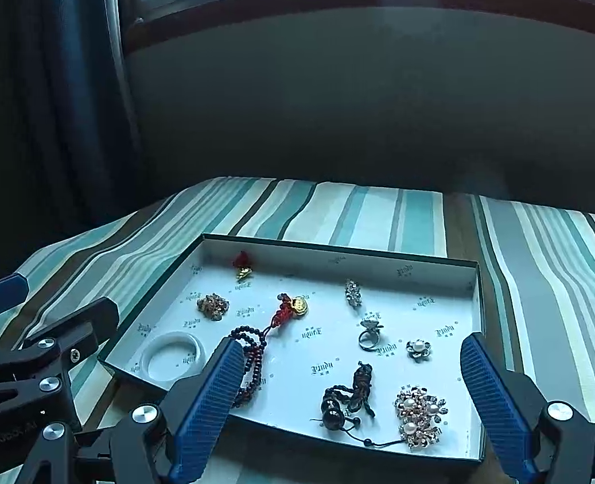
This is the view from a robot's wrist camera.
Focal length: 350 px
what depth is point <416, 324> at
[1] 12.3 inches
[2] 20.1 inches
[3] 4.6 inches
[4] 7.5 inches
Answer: [1] 12.3 inches
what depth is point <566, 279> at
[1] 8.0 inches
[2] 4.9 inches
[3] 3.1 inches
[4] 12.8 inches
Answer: [4] 12.8 inches
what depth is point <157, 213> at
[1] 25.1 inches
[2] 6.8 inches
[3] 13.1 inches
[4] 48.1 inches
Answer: [1] 25.1 inches
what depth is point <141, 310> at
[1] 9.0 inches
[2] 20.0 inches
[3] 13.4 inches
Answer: [3] 13.4 inches
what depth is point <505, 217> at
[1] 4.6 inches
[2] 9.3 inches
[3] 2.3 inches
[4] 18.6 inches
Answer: [4] 18.6 inches
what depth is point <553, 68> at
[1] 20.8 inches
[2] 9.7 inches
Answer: [1] 20.8 inches
